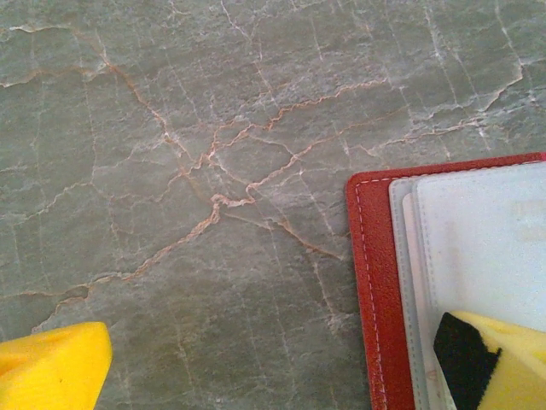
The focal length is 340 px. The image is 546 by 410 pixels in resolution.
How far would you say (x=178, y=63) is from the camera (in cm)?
11.7

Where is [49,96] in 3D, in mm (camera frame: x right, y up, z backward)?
(-80, 40, -122)

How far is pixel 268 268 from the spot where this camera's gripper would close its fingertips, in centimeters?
2.1

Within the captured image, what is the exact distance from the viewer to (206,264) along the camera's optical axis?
0.365ft

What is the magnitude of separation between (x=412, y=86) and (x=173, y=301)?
0.106m

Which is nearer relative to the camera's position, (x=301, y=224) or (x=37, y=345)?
(x=37, y=345)

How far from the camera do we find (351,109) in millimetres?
110

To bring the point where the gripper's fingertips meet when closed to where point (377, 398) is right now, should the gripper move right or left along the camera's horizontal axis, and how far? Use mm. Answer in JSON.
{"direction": "right", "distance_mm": 32}

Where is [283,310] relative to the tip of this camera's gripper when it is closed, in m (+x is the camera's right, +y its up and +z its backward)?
(0.004, 0.001, -0.014)

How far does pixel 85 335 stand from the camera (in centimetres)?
8.3

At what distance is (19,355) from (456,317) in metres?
0.102

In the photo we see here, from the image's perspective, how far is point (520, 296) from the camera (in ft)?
0.305

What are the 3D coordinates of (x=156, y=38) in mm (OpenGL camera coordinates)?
(-40, 60, -119)

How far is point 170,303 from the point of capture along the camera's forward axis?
112mm

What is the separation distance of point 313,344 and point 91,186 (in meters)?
0.093

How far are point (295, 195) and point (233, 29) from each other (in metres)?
0.062

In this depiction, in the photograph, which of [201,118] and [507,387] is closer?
[507,387]

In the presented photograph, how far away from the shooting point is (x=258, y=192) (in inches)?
4.38

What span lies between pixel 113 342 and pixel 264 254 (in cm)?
5.9

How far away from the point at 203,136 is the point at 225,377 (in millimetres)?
80

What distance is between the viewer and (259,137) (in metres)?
0.113

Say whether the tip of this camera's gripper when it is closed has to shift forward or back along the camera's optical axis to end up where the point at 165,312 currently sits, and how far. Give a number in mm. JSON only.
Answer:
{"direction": "forward", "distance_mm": 18}

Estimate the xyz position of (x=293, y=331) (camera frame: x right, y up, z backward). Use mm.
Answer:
(8, -40, -107)

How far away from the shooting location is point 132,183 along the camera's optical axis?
11.6cm
